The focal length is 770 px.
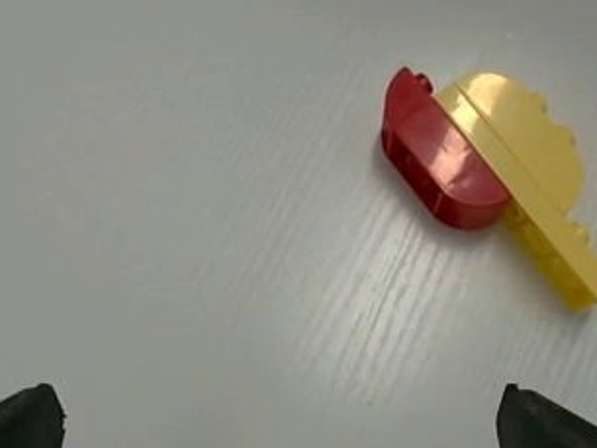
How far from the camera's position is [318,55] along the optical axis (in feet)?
1.07

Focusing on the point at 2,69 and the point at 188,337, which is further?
the point at 2,69

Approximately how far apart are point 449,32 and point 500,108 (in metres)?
0.06

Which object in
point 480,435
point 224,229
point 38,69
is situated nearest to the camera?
point 480,435

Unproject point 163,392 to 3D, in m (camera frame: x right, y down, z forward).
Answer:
(-0.052, 0.065, 0.292)

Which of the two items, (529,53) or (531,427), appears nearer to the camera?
(531,427)

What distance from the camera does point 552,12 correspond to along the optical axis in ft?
1.06

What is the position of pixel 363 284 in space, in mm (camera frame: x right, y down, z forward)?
(25, 24, 299)

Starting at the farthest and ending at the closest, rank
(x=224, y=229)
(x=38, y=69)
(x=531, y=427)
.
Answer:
(x=38, y=69) → (x=224, y=229) → (x=531, y=427)

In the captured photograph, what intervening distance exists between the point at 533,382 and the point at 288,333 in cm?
9.5

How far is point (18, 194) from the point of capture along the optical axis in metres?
0.32

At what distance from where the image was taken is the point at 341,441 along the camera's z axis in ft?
0.93

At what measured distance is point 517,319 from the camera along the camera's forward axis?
291 millimetres

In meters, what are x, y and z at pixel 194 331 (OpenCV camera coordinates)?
(-0.040, 0.042, 0.298)

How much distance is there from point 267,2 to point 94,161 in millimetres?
98

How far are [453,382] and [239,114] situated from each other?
0.451 feet

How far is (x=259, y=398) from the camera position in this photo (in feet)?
0.95

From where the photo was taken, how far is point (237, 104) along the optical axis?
12.69 inches

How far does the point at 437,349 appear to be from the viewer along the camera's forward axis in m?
0.29

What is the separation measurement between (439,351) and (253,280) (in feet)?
0.25

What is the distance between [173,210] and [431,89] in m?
0.11

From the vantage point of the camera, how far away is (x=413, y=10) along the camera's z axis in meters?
0.33

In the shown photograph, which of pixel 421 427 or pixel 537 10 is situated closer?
pixel 421 427
